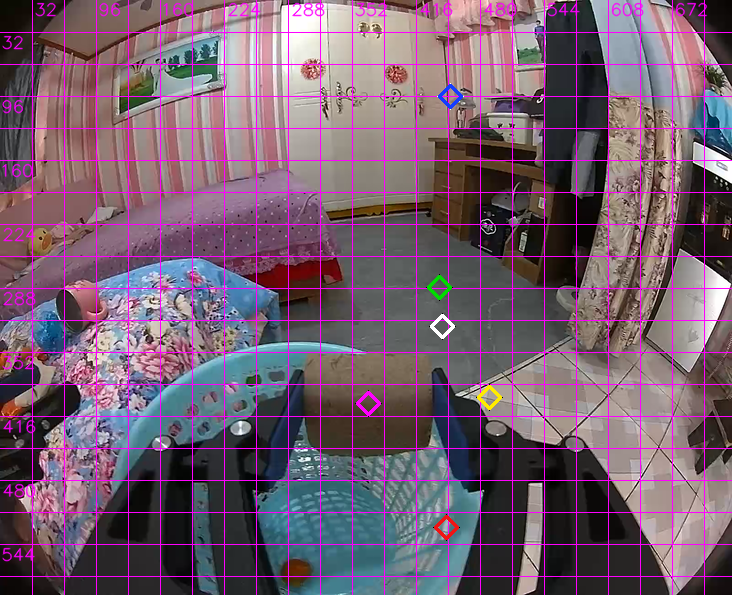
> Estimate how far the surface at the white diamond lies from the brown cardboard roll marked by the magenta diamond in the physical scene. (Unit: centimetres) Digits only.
103
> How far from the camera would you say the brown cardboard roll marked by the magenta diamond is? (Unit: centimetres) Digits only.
11
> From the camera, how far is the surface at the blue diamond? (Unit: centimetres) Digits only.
219
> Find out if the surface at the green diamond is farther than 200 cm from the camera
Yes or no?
no
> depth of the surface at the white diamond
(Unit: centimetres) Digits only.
109
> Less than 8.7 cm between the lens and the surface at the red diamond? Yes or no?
no
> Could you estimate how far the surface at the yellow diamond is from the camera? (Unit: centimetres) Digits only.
77
